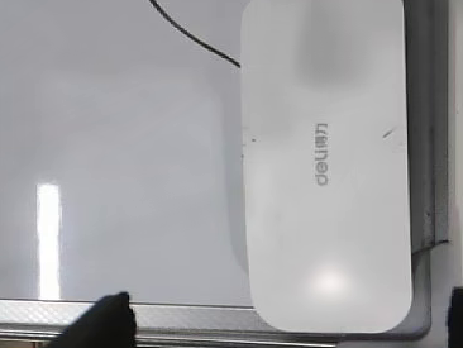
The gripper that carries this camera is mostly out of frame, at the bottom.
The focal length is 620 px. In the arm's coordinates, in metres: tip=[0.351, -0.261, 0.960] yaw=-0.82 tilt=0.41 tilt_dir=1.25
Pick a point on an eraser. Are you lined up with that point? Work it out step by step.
Eraser: at (324, 157)
Spot straight below the gripper: (341, 250)
Error right in the picture ≈ -0.005 m
Error up in the picture ≈ 0.034 m
Picture right, in the arm's axes = (cos(yaw), sin(yaw)) = (cos(-0.82), sin(-0.82)) = (0.682, -0.731)
Picture up, in the arm's axes = (-sin(yaw), cos(yaw)) = (0.731, 0.682)
Move = error right × picture right + error up × picture up = -0.005 × (0.682, -0.731) + 0.034 × (0.731, 0.682) = (0.021, 0.027) m
New position = tip + move = (0.351, -0.261) + (0.021, 0.027) = (0.372, -0.234) m
Length of the move = √(0.021² + 0.027²) = 0.034 m
Lined up (within 0.02 m)? 0.034 ≥ 0.02, so no
